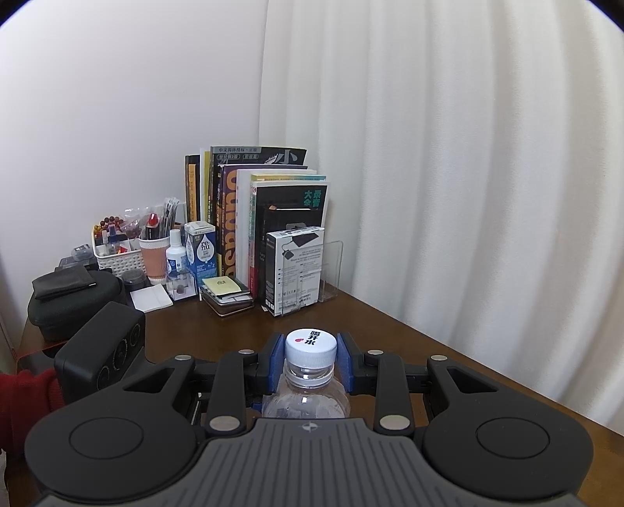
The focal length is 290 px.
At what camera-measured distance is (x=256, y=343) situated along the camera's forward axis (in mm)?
435

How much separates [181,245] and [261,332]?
24.8 cm

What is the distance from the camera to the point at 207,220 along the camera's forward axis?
0.550 metres

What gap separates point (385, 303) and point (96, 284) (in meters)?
0.560

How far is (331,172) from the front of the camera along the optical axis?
22.41 inches

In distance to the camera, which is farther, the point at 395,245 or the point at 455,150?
the point at 395,245

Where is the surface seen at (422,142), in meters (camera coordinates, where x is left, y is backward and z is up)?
(-0.190, -0.435, 0.212)

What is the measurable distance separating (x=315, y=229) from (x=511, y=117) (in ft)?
1.209

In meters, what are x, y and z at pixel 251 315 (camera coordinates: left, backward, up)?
(0.103, -0.506, -0.083)

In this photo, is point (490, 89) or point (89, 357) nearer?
point (89, 357)

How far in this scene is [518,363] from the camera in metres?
0.392

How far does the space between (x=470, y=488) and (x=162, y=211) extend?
61.2cm

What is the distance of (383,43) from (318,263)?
429 mm

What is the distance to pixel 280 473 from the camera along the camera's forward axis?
0.140 ft

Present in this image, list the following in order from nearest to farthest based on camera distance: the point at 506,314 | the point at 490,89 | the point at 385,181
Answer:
the point at 490,89
the point at 506,314
the point at 385,181

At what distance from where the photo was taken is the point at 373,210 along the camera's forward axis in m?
0.509

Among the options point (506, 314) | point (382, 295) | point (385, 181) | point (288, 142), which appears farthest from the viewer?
point (288, 142)

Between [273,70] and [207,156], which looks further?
[273,70]

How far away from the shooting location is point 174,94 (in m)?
0.595

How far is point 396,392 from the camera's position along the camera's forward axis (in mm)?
71

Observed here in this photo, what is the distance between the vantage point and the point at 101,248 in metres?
0.544

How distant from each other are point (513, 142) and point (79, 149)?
886 mm

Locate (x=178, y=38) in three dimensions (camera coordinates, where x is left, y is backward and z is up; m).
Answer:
(0.347, -0.531, 0.609)
